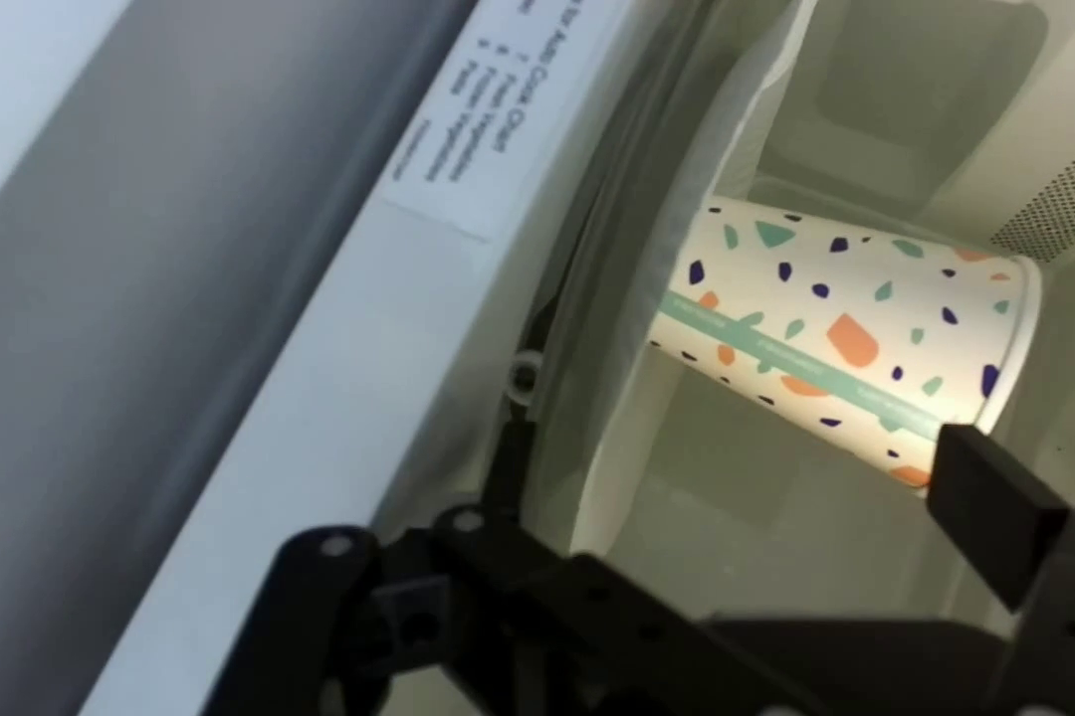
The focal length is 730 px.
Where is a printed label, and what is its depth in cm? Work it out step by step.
Location: (511, 86)
Endpoints: (443, 67), (557, 125)
Size in the image = √((557 - 443)² + (125 - 67)²) = 128 px
Real size ≈ 2.6 cm
Depth = focal length × real size / size in the image = 730 × 2.6 / 128 = 14.8 cm
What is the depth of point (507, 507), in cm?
12.4
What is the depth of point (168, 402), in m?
0.13
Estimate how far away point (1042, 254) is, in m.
0.40
